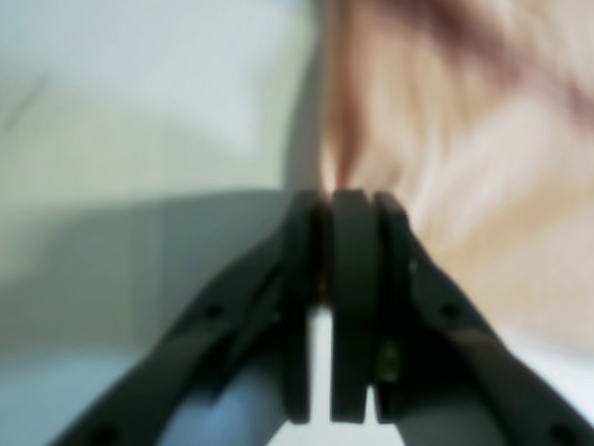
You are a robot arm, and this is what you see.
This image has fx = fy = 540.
(1) Which is at a greater distance from the camera, the surface at (192, 434) or the surface at (276, 202)?
Solution: surface at (276, 202)
(2) Which is at a greater distance from the camera, the surface at (254, 139) or the surface at (587, 260)?
Solution: surface at (587, 260)
(3) How far is the surface at (105, 106) from me, looking through this camera? Use centimeters.
Solution: 11.1
(4) What is the distance between the camera and the surface at (89, 245)? Use centimeters.
Solution: 10.8
(5) In three-dimensional space, how far apart are the surface at (274, 155) and the surface at (276, 202)? Use centimeters.
Solution: 1.0
(6) How far away does the surface at (274, 155) sit from the point where this was shot? Use centimeters.
Solution: 12.2
(7) What's the distance between the surface at (105, 106) and the surface at (587, 260)? Use centimeters.
Solution: 13.0
